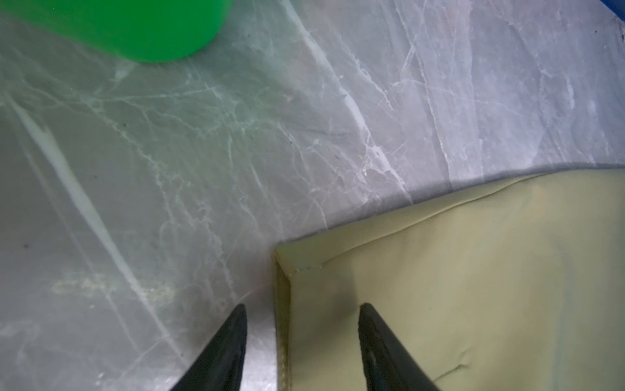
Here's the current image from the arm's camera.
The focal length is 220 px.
Q1. I want to know how far the spot at pixel (532, 71) is from the camera. Write numbers in words.
A1. one hundred sixty-eight millimetres

Q2. Which one is closer to the lens, the spot at pixel (359, 112) or the spot at pixel (216, 138), in this image?
A2. the spot at pixel (216, 138)

Q3. Is the spot at pixel (230, 267) farther from the camera than the spot at pixel (429, 200)? (yes/no)
A3. no

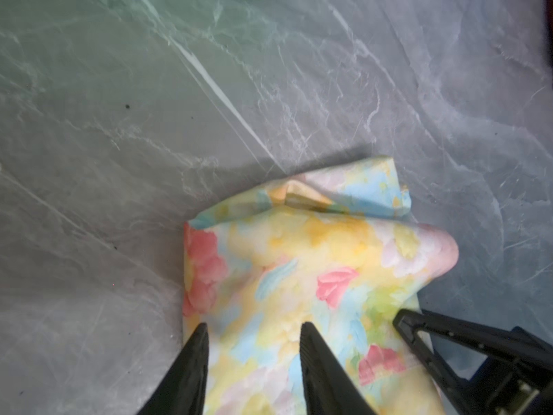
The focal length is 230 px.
Q4. I want to know how far the spot at pixel (521, 105) is from the camera. Write numbers in words.
A4. two hundred ninety-eight millimetres

Q5. Which one is closer to the lens, the spot at pixel (282, 270) or the spot at pixel (310, 122), in this image?
A5. the spot at pixel (282, 270)

Q6. Is the spot at pixel (411, 379) farther from the camera than the spot at pixel (11, 335)? (yes/no)
A6. yes

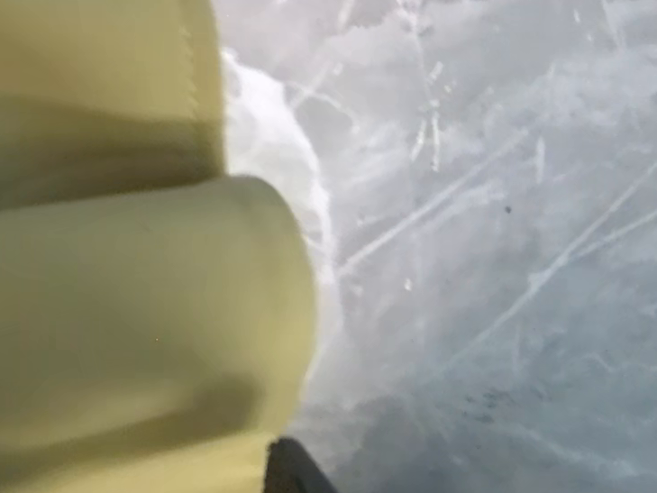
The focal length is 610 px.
Q7. I want to know how far the spot at pixel (449, 427) is from the camera. Write numbers in words.
A7. one hundred eighty-nine millimetres

Q8. Which one is closer to the lens, the spot at pixel (406, 393) or the spot at pixel (310, 159), in this image?
A8. the spot at pixel (310, 159)

Q9. Is the spot at pixel (383, 337) farther from the camera than the spot at pixel (176, 354)? (yes/no)
A9. yes

